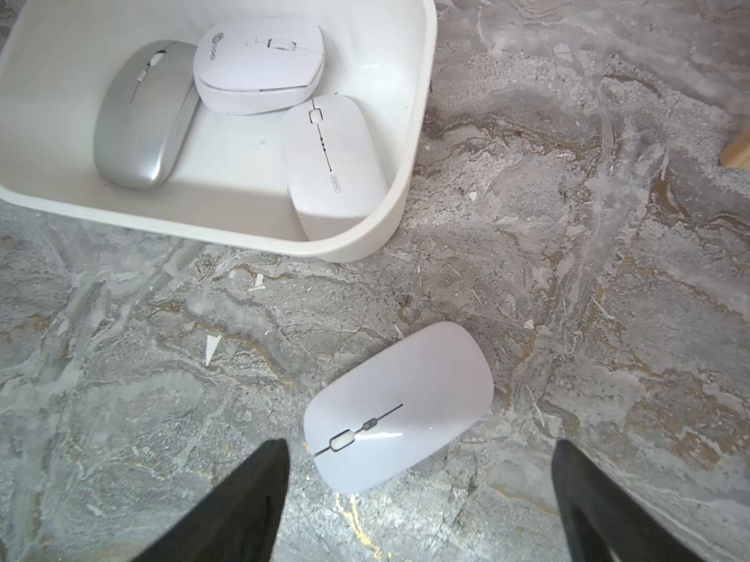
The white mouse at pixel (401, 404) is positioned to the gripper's left.
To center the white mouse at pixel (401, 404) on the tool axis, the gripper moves 1.1 cm to the left and 4.7 cm down.
